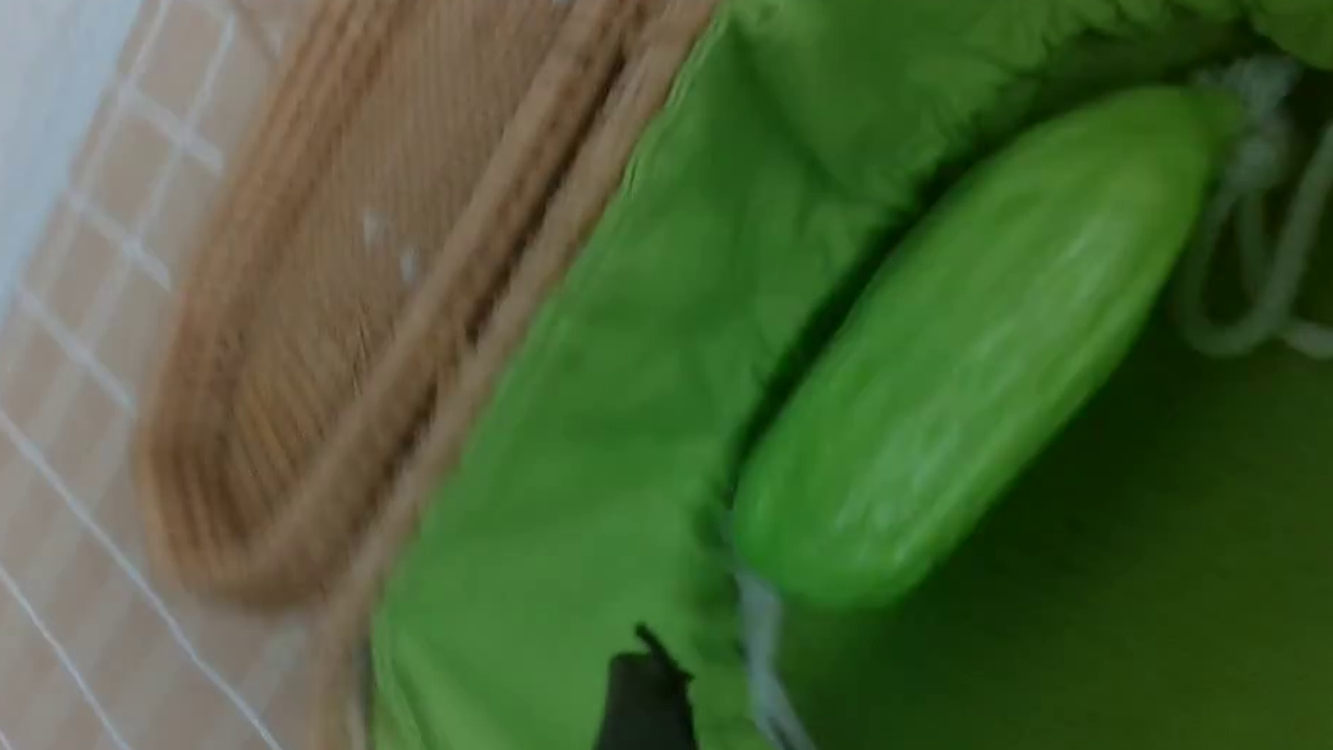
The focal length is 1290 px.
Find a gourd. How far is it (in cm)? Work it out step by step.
Pixel: (968, 349)
Edge pixels: (763, 577), (1197, 97)
Size in pixels = √((1197 - 763)² + (577 - 97)²) = 647 px
Actual size ≈ 11.3 cm
Distance from the camera = focal length × actual size / size in pixels = 1290 × 11.3 / 647 = 22.5 cm
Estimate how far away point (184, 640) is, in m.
0.422
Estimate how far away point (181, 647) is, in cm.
42.2
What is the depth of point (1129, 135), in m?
0.218
